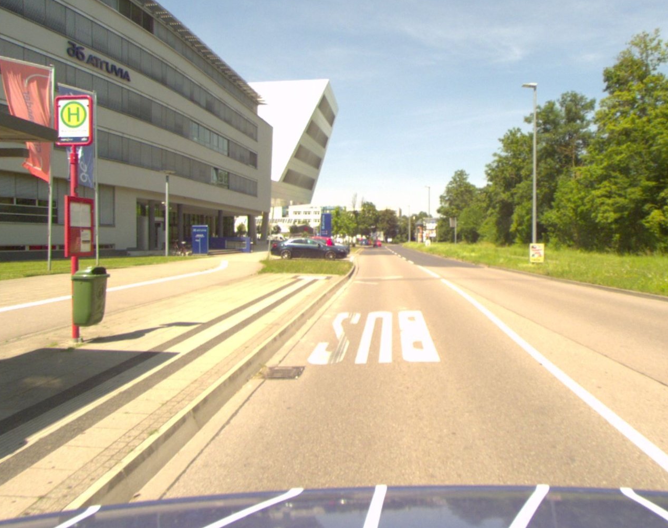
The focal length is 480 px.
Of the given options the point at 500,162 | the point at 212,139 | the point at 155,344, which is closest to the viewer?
the point at 155,344

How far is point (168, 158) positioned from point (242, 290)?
27.6m

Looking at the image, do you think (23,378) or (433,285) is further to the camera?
(433,285)

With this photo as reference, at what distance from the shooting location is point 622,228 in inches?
1356

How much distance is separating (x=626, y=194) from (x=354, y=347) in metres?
31.4

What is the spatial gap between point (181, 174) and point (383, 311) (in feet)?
108

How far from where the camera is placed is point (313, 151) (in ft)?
254

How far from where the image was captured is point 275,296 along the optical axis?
12389 mm

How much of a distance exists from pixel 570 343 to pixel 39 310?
9.74 m

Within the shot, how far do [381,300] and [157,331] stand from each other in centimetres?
629

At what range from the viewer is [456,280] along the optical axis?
57.5 ft

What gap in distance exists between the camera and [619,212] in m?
32.6

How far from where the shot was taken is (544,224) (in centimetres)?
5016

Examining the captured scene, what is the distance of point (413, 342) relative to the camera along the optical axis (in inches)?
304

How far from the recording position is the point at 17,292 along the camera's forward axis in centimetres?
1244

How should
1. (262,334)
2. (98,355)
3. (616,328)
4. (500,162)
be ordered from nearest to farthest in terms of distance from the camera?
1. (98,355)
2. (262,334)
3. (616,328)
4. (500,162)

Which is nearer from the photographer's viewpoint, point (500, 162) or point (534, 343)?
point (534, 343)

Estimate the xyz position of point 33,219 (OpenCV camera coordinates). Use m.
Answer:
(-16.20, -2.48, 28.03)

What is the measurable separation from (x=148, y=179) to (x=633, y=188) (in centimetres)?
3434

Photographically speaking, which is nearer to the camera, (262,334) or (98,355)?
(98,355)

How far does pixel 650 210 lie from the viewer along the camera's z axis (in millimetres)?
30240

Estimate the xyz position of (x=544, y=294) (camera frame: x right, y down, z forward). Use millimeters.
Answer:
(6265, 903, 13548)

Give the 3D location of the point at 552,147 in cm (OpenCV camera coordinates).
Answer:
(2338, -1233, 4813)
